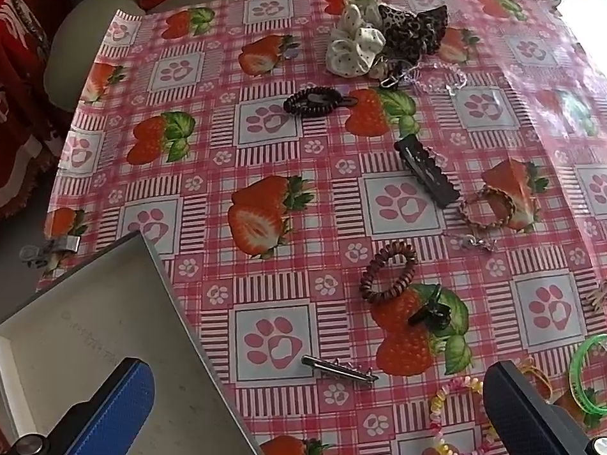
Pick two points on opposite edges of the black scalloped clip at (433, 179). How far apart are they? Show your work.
Physical size ≈ 8.1 cm
Edges: (401, 139), (453, 203)
Size in pixels = √((453 - 401)² + (203 - 139)²) = 82 px
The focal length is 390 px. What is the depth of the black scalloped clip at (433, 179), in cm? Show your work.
Distance = focal length · physical size / size in pixels = 390 · 8.1 / 82 = 38.5 cm
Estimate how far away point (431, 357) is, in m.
0.31
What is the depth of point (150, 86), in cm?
46.9
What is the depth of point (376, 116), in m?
0.42
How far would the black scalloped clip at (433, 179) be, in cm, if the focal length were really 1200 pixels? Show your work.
Distance = focal length · physical size / size in pixels = 1200 · 8.1 / 82 = 118.5 cm
